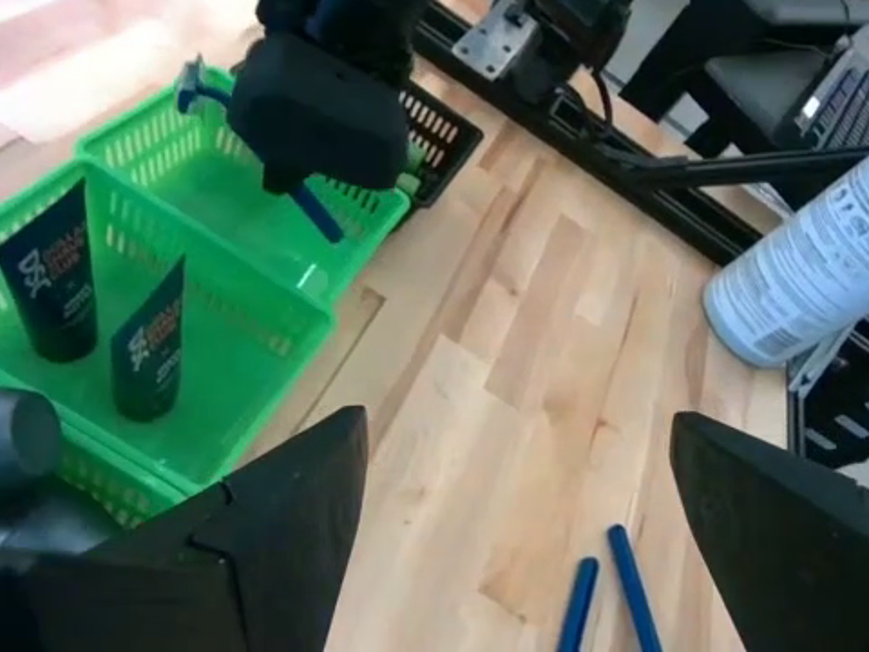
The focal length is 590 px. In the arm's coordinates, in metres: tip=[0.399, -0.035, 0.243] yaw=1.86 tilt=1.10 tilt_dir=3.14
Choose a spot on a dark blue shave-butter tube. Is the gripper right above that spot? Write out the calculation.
Dark blue shave-butter tube: pixel (42, 254)
Spot straight below the gripper: (254, 645)
Offset right in the picture ~ -0.126 m
Offset up in the picture ~ 0.113 m
Picture right, in the arm's axes = (cos(yaw), sin(yaw)) = (cos(1.86), sin(1.86)) = (-0.285, 0.958)
Picture up, in the arm's axes = (-sin(yaw), cos(yaw)) = (-0.958, -0.285)
Move = offset right * picture right + offset up * picture up = -0.126 * (-0.285, 0.958) + 0.113 * (-0.958, -0.285) = (-0.072, -0.153) m
New position = tip + move = (0.399, -0.035) + (-0.072, -0.153) = (0.327, -0.188) m
Length of the move = sqrt((-0.072)**2 + (-0.153)**2) = 0.169 m
Lined up (within 0.02 m)? 0.169 >= 0.02, so no
